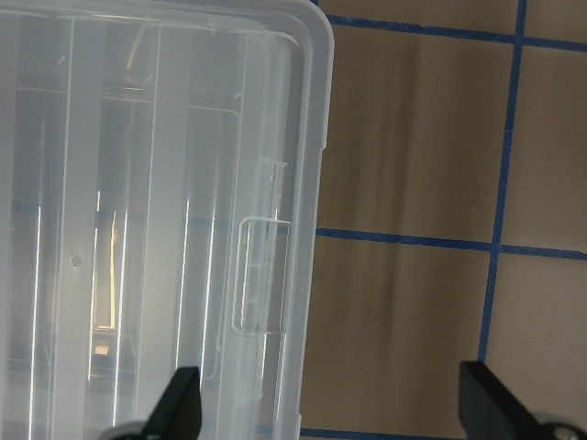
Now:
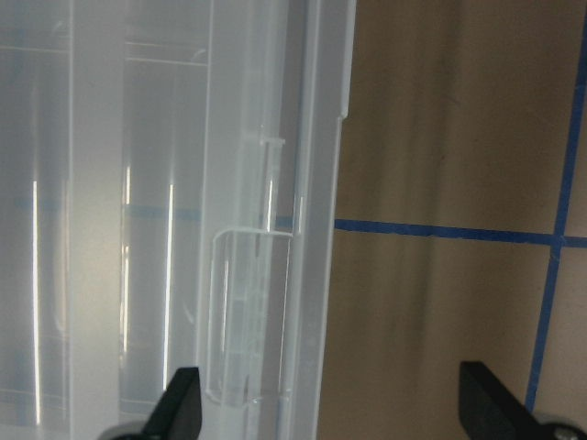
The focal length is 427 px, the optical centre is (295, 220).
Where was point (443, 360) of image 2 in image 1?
[407, 343]
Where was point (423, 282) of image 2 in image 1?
[391, 279]
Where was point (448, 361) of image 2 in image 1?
[412, 344]
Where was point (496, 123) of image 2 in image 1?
[445, 156]
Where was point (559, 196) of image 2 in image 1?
[495, 213]
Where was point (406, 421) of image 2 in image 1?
[379, 394]
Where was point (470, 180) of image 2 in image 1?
[425, 199]
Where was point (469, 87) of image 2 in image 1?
[423, 130]
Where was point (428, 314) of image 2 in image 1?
[395, 305]
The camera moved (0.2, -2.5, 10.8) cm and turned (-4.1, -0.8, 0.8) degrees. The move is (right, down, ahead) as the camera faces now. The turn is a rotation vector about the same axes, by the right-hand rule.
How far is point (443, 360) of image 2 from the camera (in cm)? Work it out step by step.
Match in image 1: (407, 343)
Lens distortion: small
With the camera's turn undone = (407, 343) rotated by (4.1, 0.8, -0.8) degrees = (413, 309)
Parallax in y = 309 - 360 = -51 px
Pixels from centre = 309 - 220 = 89 px
Depth = (focal length · move down - pixels from centre · move ahead) / parallax = (427 · (-2.5) - 89 · 10.8) / (-51) = (-1067.5 - 961.2) / (-51) = -2028.7 / (-51) = 39.8 cm
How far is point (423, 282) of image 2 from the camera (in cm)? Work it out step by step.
Match in image 1: (391, 279)
Lens distortion: small
With the camera's turn undone = (391, 279) rotated by (4.1, 0.8, -0.8) degrees = (397, 247)
Parallax in y = 247 - 282 = -35 px
Pixels from centre = 247 - 220 = 27 px
Depth = (focal length · move down - pixels from centre · move ahead) / parallax = (427 · (-2.5) - 27 · 10.8) / (-35) = (-1067.5 - 291.6) / (-35) = -1359.1 / (-35) = 38.8 cm
